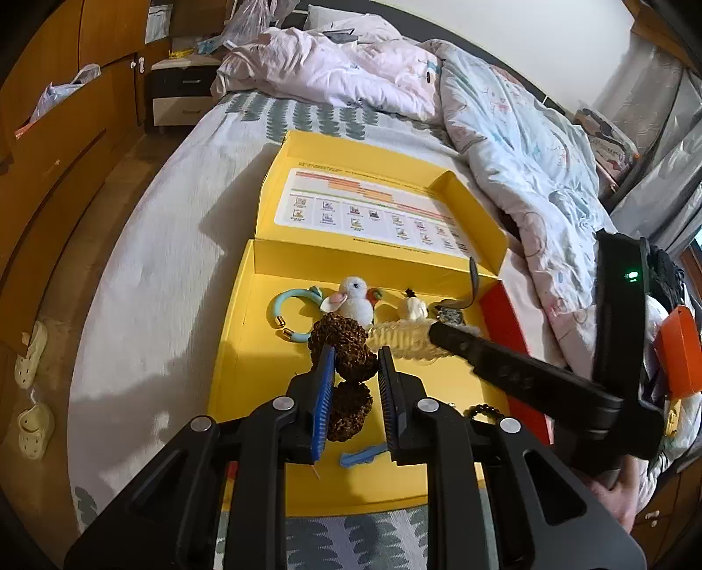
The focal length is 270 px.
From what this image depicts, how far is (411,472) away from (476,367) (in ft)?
0.553

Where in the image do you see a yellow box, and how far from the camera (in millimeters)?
[246,360], 241 millimeters

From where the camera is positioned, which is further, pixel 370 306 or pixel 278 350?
pixel 370 306

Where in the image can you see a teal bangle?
[285,307]

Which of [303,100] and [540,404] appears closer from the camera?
[540,404]

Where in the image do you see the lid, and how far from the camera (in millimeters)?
(373, 202), 387 millimeters

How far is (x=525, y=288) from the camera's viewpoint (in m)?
0.427

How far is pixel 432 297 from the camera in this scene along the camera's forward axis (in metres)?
0.352

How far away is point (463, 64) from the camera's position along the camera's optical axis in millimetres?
723

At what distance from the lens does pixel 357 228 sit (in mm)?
323

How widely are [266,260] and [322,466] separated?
0.220m

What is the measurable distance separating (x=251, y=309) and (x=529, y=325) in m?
0.416

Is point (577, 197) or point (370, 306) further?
point (577, 197)

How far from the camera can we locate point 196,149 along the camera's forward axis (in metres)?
0.404

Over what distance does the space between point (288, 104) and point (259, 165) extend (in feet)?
1.107

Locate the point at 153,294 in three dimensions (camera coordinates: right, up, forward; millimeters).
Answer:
(-220, -10, 242)

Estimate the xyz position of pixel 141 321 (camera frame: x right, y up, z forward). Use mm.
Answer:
(-224, -38, 223)

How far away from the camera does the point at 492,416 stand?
0.853 feet

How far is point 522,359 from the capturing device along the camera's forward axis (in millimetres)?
98

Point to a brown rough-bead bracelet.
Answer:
[338,338]

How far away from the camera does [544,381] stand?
87 millimetres
